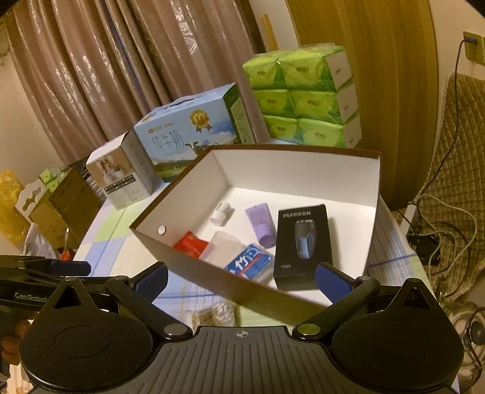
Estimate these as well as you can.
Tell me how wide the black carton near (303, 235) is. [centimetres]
7.7
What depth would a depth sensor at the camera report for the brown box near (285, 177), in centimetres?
42.4
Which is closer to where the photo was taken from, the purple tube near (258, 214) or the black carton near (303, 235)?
black carton
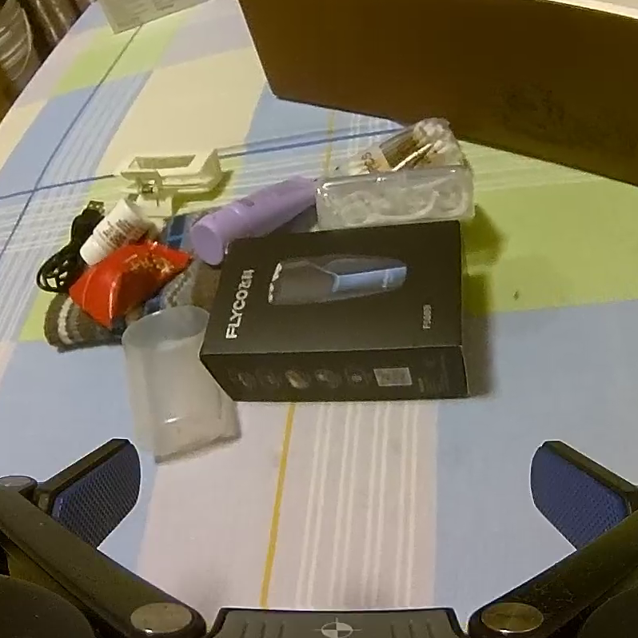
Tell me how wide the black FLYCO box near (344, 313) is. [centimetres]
8.7
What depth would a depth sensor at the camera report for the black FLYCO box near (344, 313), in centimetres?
27.9
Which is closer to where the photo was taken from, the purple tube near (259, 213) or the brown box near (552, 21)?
brown box
